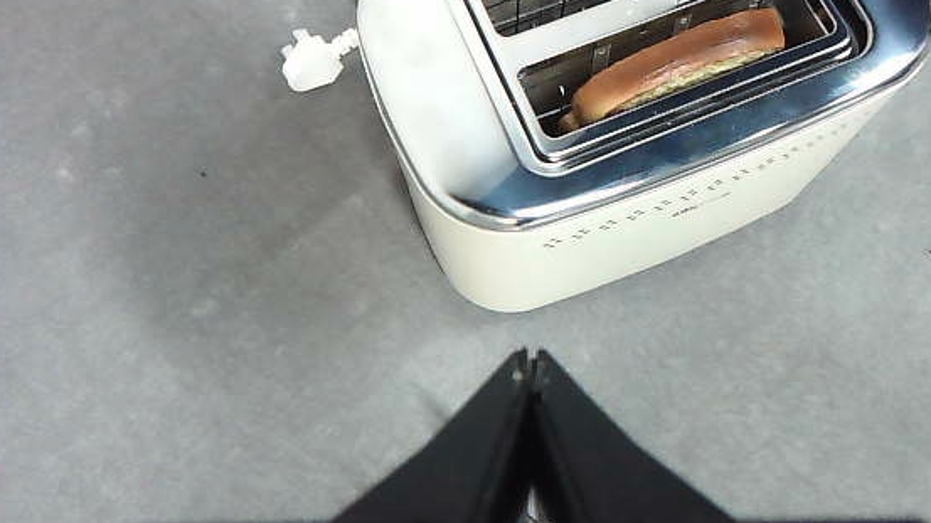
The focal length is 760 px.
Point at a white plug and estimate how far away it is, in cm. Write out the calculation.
Location: (312, 64)
Edge pixels: (319, 36), (319, 86)
Apparent size = 86 - 36 = 50 px
Physical size ≈ 3.4 cm
Distance = focal length × physical size / apparent size = 760 × 3.4 / 50 = 51.7 cm
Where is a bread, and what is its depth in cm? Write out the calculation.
Location: (721, 44)
Edge pixels: (572, 103), (779, 22)
Apparent size = √((779 - 572)² + (103 - 22)²) = 222 px
Physical size ≈ 10.2 cm
Distance = focal length × physical size / apparent size = 760 × 10.2 / 222 = 34.9 cm
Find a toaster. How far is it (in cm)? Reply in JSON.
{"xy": [477, 95], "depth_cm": 31.9}
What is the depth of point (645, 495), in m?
0.083
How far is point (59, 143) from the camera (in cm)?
51.3
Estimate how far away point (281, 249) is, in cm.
49.1
